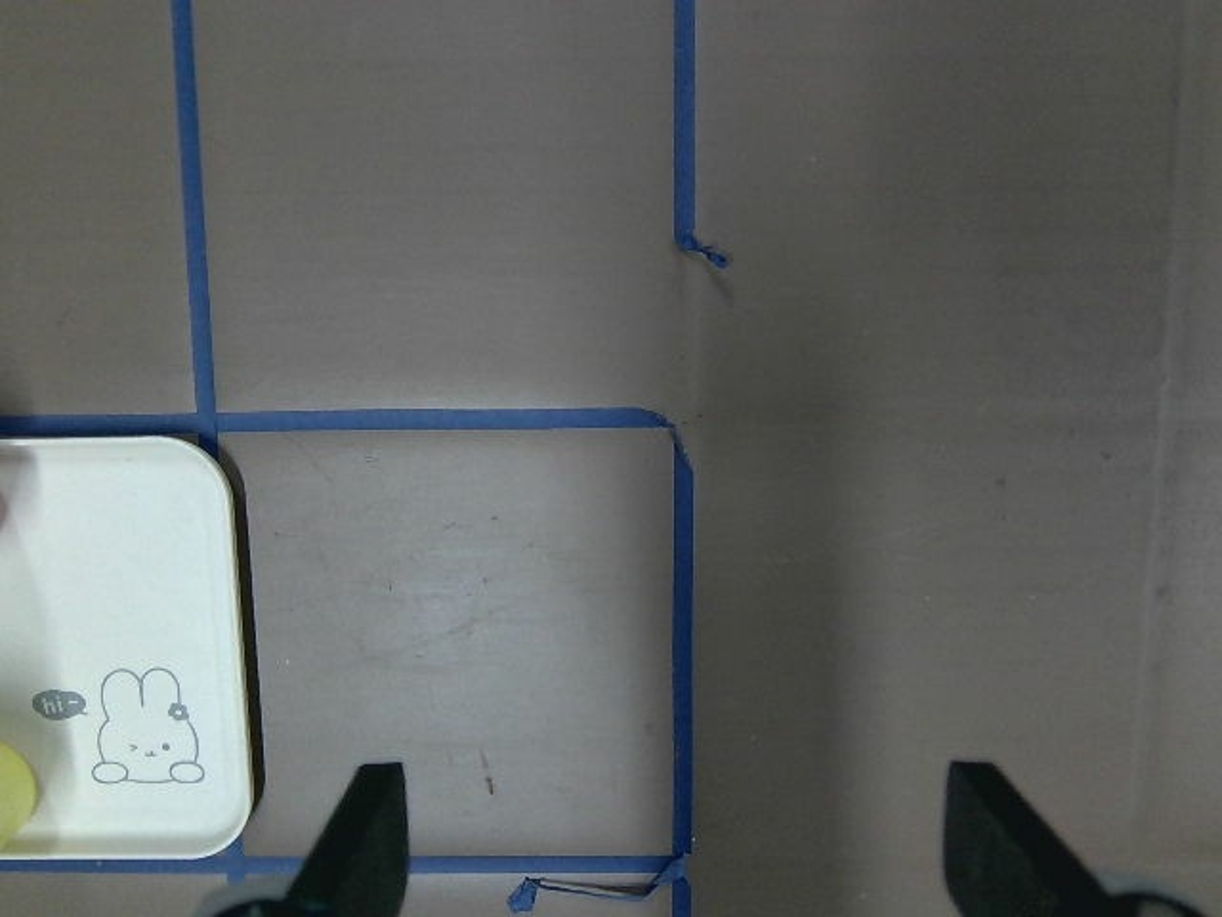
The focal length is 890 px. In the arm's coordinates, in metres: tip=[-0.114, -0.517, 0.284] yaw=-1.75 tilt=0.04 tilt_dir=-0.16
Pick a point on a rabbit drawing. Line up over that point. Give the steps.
Rabbit drawing: pixel (144, 726)
Where the gripper would land: (645, 531)
Error right in the image ≈ -0.266 m
Error up in the image ≈ -0.099 m
Image right, in the arm's axes = (cos(yaw), sin(yaw)) = (cos(-1.75), sin(-1.75)) = (-0.178, -0.984)
Image up, in the arm's axes = (-sin(yaw), cos(yaw)) = (0.984, -0.178)
Move = error right × image right + error up × image up = -0.266 × (-0.178, -0.984) + (-0.099) × (0.984, -0.178) = (-0.050, 0.279) m
Target = tip + move = (-0.114, -0.517) + (-0.050, 0.279) = (-0.164, -0.238) m
Distance to move = √((-0.050)² + 0.279²) = 0.283 m
Lined up before the move (within 0.02 m)? 0.283 ≥ 0.02, so no
